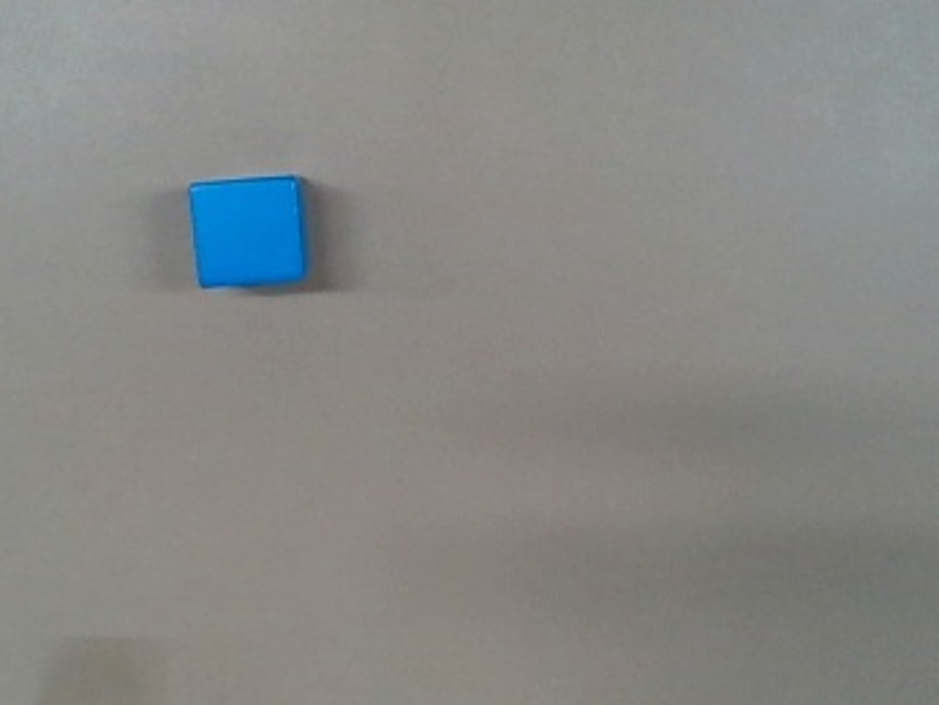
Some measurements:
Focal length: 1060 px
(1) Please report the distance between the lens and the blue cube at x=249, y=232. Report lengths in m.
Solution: 0.492 meters, roughly.
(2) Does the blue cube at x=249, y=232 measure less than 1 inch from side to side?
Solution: No
